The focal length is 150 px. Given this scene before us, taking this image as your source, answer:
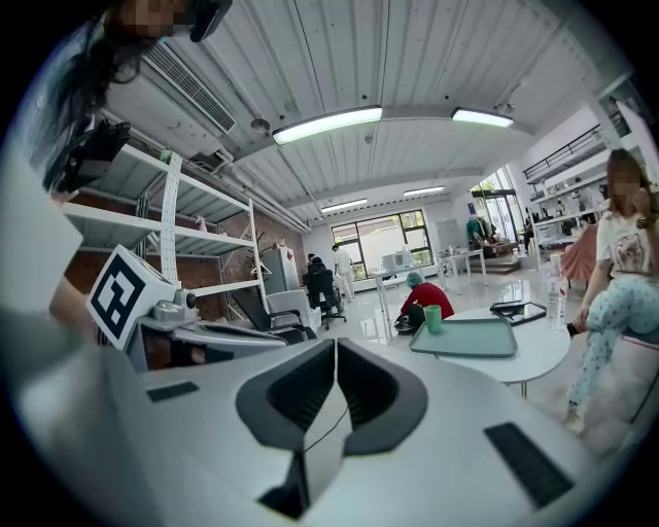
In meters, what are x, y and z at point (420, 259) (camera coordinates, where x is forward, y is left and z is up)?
(4.661, -2.842, 0.127)

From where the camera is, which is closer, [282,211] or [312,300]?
[312,300]

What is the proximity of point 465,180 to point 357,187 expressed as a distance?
3498 mm

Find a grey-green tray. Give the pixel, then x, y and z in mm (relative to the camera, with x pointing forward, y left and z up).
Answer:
(469, 339), at (386, -448, -248)

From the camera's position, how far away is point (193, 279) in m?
1.346

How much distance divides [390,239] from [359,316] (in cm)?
295.9

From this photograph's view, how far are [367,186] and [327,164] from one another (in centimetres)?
117.0

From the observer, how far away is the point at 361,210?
189.93 inches

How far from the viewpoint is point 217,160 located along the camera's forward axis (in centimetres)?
144.4

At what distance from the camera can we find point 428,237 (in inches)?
179.37

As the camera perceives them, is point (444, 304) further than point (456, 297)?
No

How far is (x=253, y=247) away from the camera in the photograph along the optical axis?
1600mm

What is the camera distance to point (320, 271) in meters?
2.399

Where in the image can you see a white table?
[536,356]

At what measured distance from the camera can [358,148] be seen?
225.3cm

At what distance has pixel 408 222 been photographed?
4.655m

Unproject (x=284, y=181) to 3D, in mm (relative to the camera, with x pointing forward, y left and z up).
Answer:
(2811, 951, 1630)

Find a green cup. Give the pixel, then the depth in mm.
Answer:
(434, 319), 505 mm

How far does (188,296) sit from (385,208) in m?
5.287

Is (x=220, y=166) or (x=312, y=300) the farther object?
(x=312, y=300)
